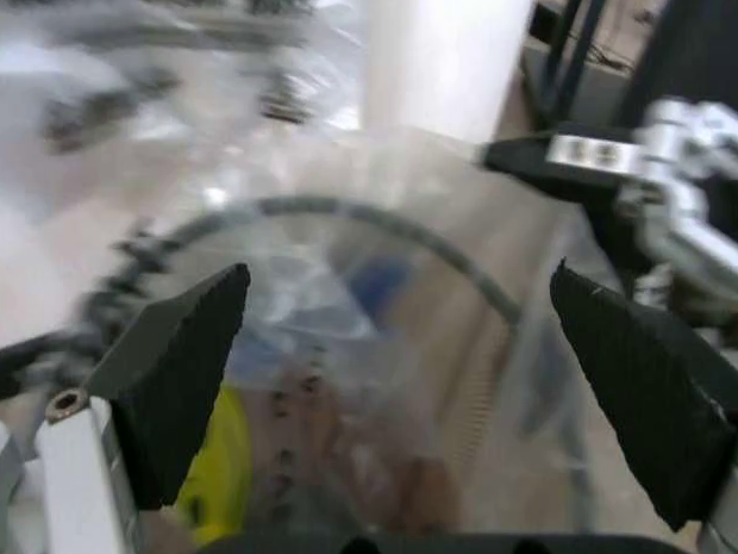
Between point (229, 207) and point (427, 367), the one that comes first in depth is point (229, 207).
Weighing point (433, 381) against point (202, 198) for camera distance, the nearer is point (202, 198).
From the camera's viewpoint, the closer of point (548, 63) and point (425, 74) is point (425, 74).
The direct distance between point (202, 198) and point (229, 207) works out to 0.6 inches.
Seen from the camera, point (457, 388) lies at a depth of 9.9 inches.
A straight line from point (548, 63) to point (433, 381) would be 44.5 inches long.
